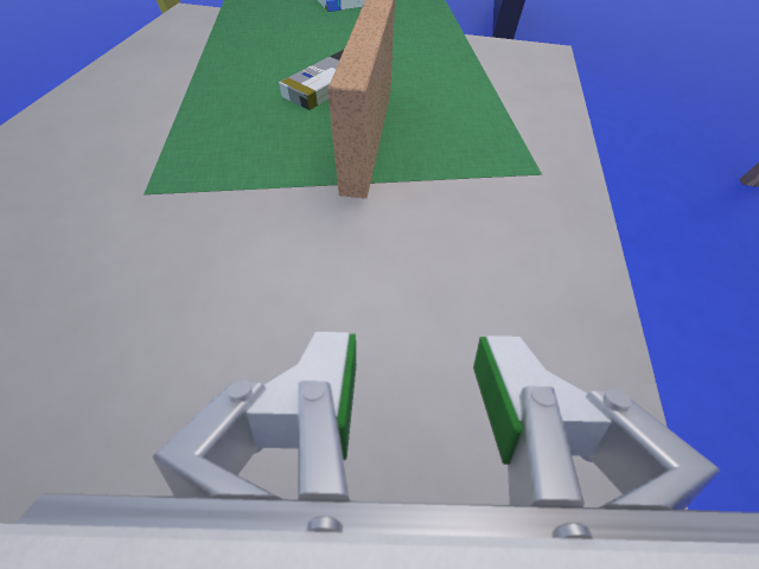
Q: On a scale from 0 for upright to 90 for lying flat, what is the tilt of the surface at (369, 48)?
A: 90 degrees
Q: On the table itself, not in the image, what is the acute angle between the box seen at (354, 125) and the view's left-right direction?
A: 82 degrees
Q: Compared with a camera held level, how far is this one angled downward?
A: 57 degrees
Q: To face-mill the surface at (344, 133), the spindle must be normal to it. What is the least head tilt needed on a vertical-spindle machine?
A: 90 degrees
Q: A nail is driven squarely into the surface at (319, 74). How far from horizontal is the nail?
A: 90 degrees
